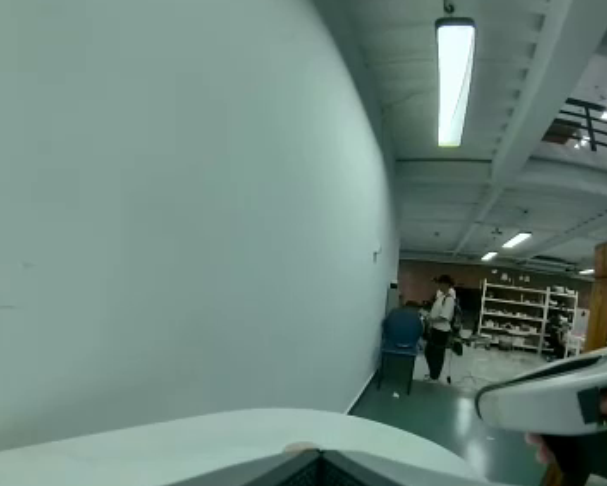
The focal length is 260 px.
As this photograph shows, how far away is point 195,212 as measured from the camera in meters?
0.49

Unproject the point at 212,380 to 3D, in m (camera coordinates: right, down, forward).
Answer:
(-0.202, 0.284, 0.486)

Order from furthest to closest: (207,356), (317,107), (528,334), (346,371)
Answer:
(528,334)
(346,371)
(317,107)
(207,356)

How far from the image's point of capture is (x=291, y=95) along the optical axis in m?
0.84

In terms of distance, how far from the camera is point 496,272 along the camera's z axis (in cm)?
379.2

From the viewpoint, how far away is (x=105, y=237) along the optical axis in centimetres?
33.2

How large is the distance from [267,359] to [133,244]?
0.48 metres

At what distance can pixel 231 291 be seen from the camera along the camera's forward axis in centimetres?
57.2

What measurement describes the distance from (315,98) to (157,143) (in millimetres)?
751

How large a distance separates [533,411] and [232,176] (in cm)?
62.6

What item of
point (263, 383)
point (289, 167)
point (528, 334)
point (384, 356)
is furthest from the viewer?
point (528, 334)

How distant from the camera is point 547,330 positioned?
11.532ft

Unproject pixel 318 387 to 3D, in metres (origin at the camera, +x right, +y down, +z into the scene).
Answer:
(0.066, 0.634, 1.024)

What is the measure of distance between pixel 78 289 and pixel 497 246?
4670 mm

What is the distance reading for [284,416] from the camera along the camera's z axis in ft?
1.00

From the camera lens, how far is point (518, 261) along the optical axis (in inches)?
149.56

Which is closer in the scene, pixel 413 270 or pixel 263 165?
pixel 263 165

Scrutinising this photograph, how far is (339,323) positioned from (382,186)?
1.39 metres

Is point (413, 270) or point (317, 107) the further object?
point (413, 270)

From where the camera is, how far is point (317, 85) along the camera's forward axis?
3.342ft

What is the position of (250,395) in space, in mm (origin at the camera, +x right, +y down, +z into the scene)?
(-148, 396, 597)

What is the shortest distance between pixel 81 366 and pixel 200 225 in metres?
0.32

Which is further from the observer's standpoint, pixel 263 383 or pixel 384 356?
pixel 384 356
